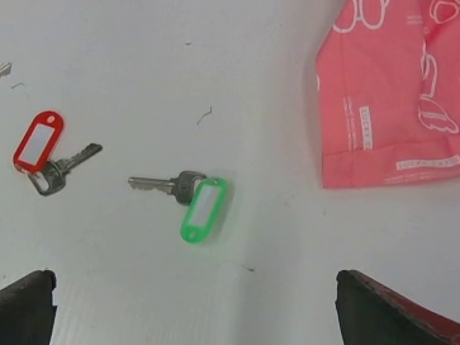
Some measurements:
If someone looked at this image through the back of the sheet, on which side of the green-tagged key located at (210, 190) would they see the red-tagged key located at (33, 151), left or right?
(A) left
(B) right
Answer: B
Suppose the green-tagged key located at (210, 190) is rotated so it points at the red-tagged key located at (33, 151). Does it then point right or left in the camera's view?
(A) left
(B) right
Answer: A
